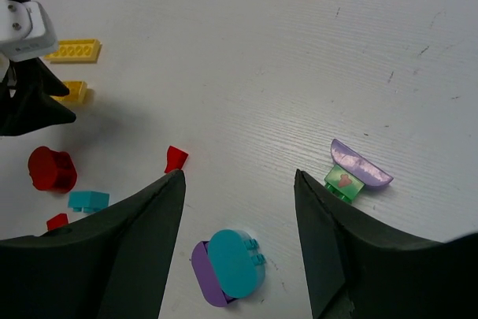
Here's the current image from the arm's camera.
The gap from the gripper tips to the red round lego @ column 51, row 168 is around 0.343 meters.
